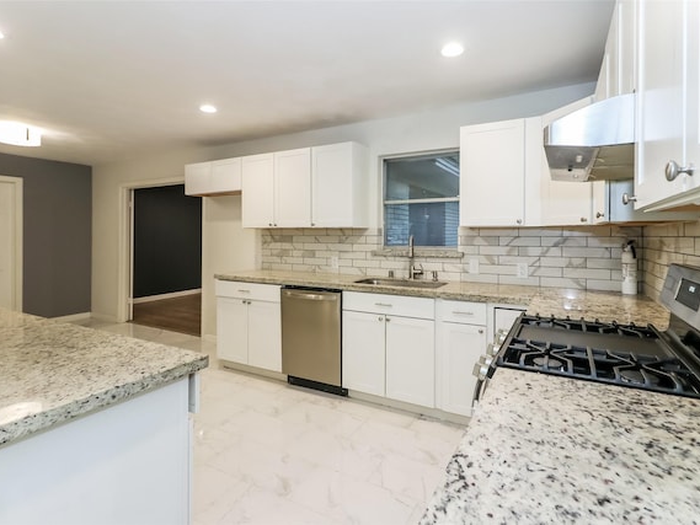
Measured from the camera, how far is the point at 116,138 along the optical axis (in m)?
4.29

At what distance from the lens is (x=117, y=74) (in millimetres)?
2626

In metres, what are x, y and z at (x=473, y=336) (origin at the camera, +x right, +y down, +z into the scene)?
(0.82, 0.49, 2.48)

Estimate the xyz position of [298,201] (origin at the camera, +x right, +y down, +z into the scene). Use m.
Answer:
(-0.48, -0.58, 3.58)

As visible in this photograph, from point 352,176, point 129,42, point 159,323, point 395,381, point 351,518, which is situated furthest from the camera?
point 159,323

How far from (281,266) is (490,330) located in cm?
242

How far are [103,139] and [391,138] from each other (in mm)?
3305

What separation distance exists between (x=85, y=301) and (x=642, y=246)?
278 inches

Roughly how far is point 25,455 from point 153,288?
292 inches

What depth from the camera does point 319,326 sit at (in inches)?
121

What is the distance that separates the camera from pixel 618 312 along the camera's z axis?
5.91ft

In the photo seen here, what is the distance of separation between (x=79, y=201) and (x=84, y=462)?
6.17 meters

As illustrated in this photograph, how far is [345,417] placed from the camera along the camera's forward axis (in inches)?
107

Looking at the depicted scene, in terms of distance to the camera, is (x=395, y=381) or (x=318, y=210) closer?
(x=395, y=381)

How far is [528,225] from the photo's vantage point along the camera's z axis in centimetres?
254

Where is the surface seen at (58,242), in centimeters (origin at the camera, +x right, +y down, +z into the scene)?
(-427, -29, 568)

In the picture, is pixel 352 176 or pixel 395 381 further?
pixel 352 176

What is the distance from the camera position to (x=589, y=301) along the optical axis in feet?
6.93

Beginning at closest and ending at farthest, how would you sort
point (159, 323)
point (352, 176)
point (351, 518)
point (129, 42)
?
point (351, 518) < point (129, 42) < point (352, 176) < point (159, 323)

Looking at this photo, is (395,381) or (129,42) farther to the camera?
(395,381)

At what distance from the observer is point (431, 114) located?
3.20 m

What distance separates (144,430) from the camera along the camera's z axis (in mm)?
1086

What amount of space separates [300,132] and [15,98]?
2315mm
